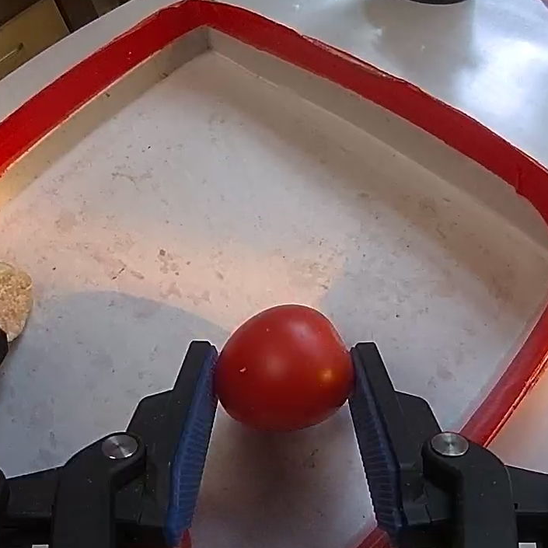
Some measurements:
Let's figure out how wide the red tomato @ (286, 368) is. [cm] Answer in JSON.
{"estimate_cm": 3.2}
